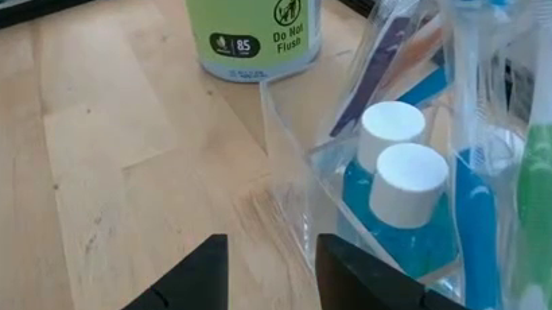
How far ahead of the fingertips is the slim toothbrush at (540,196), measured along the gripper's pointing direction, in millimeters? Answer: Close to 19 mm.
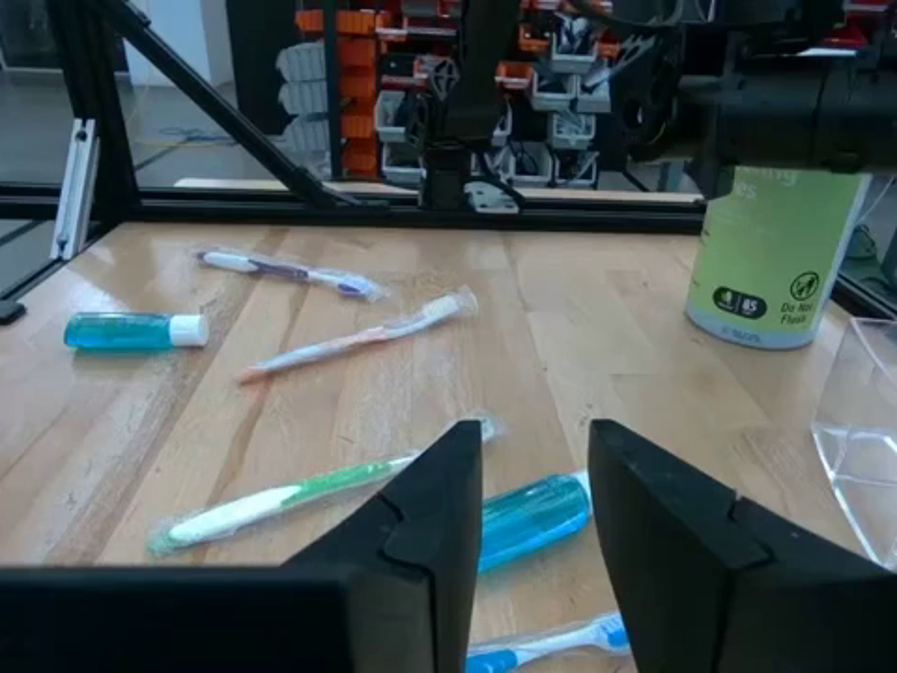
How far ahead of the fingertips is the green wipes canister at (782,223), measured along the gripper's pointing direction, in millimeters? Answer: Close to 338 mm.
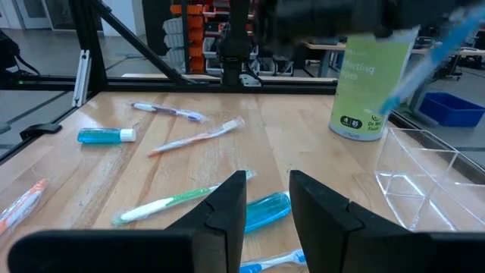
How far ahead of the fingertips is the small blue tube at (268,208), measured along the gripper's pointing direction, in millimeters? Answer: Close to 148 mm.
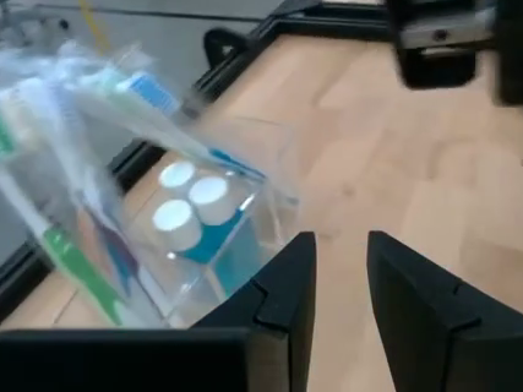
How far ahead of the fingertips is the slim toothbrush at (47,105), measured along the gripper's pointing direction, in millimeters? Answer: Close to 72 mm.
